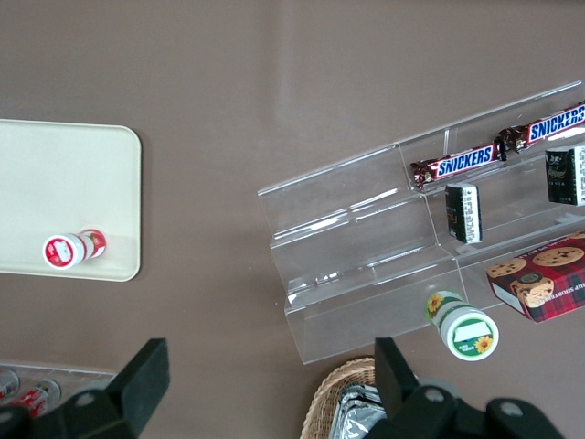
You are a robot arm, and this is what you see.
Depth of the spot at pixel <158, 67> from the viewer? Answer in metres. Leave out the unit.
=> 0.572
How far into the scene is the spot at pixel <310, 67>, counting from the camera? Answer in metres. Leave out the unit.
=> 0.562
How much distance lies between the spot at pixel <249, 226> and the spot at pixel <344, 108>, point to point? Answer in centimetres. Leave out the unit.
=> 24.2
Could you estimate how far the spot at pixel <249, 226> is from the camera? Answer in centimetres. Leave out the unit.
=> 60.0
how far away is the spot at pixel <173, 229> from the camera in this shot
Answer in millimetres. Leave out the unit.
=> 606
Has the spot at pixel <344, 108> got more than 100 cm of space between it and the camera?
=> nope
